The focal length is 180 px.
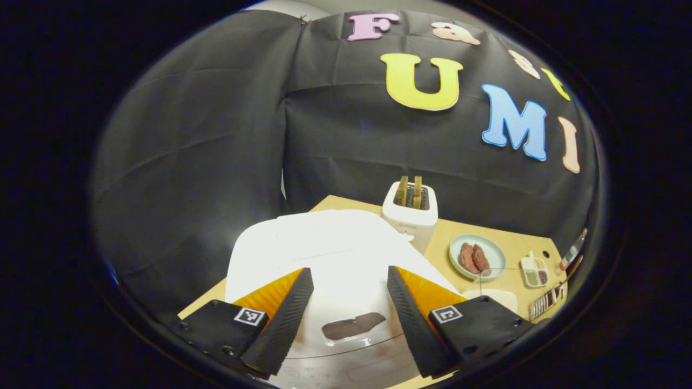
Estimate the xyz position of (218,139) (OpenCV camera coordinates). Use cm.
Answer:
(-54.1, -28.0, 53.9)

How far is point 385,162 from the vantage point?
0.711 m

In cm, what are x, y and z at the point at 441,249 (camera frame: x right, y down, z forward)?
(30.6, 19.0, 47.5)

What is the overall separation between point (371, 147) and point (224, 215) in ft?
2.504

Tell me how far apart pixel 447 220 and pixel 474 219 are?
0.166 meters

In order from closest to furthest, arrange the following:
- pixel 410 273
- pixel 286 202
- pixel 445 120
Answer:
1. pixel 410 273
2. pixel 445 120
3. pixel 286 202

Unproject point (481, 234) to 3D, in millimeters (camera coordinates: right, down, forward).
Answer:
(542, 168, 525)

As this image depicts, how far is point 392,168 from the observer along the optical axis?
27.92 inches

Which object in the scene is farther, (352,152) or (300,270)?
(352,152)

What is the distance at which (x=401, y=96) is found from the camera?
57.1 centimetres

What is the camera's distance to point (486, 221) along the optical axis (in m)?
0.606

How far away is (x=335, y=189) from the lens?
33.96 inches

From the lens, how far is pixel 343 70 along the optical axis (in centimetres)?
59.4

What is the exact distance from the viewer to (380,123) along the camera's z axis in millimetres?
650

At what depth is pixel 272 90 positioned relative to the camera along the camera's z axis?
2.152 ft

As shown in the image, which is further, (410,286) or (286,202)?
(286,202)

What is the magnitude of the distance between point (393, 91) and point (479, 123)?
1.273ft

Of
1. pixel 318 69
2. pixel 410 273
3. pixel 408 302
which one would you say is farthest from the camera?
pixel 318 69

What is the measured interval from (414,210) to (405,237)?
75 mm

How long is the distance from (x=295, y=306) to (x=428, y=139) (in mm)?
715

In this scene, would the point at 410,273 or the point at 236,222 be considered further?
the point at 236,222

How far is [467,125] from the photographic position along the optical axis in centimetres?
50.6

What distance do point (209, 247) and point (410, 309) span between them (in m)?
0.903
